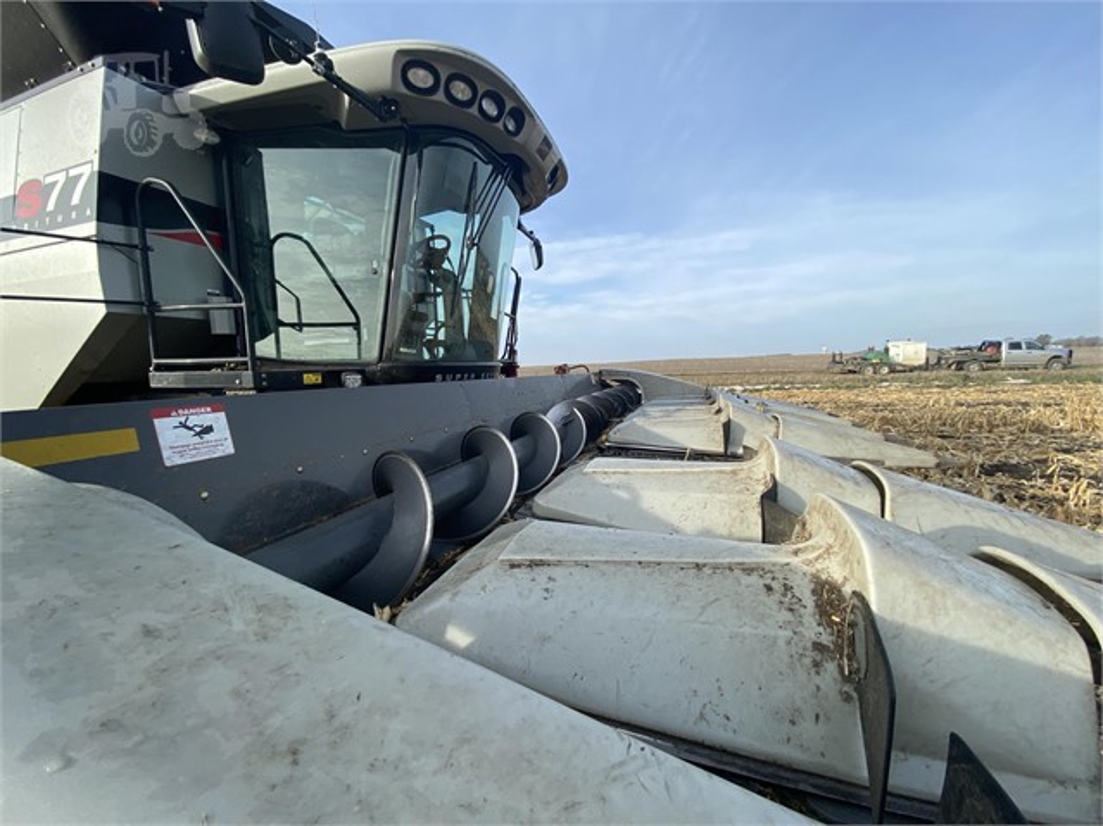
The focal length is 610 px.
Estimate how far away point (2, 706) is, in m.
1.101
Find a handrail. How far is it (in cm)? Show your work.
Pixel: (180, 307)
Edges: (142, 180), (220, 362)
Size in the image = √((220 − 142)² + (362 − 180)²) = 198 px
Physical size ≈ 94.0 cm
Distance from the camera = focal length × physical size ÷ size in the image = 610 × 94.0 ÷ 198 = 289.6 cm
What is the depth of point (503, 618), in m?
1.772
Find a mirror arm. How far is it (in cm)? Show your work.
Pixel: (332, 76)
Edges: (256, 21), (394, 118)
Size in the image = √((394 − 256)² + (118 − 21)²) = 169 px
Physical size ≈ 86.8 cm
Distance from the camera = focal length × physical size ÷ size in the image = 610 × 86.8 ÷ 169 = 313.3 cm
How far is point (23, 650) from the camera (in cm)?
116.7
